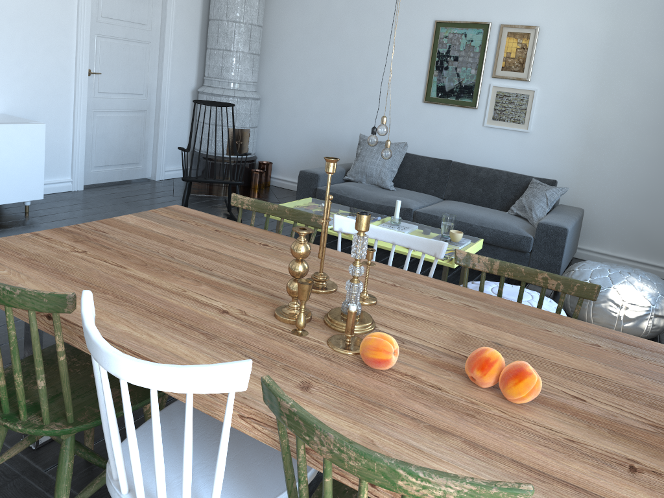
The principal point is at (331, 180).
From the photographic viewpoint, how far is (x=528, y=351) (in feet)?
4.90

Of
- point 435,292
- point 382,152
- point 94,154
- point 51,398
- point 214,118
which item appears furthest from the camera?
point 214,118

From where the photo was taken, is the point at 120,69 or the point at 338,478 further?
the point at 120,69

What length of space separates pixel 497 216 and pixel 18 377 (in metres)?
3.99

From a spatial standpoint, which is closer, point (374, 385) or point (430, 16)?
point (374, 385)

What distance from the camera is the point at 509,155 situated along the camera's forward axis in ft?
17.9

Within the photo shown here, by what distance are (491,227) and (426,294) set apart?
9.15 ft

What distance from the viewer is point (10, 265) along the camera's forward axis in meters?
1.64

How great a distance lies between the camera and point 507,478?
981mm

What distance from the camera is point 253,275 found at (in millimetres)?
1804

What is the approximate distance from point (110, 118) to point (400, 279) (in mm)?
4662

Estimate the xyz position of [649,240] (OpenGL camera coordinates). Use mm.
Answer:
(2741, -512, -4930)

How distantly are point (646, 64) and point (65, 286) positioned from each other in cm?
487

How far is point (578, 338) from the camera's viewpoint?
161cm

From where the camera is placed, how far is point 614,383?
1376 millimetres

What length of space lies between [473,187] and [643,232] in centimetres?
149

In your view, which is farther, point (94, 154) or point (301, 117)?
point (301, 117)

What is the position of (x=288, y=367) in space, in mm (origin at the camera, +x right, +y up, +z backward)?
(-95, -413, -1262)

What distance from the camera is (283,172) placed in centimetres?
678

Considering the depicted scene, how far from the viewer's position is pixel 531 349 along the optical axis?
151 cm

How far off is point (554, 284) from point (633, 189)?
3.65 m

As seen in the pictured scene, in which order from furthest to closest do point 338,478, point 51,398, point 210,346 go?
point 51,398
point 210,346
point 338,478

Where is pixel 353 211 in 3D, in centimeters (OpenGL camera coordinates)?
(46, -68, -1260)
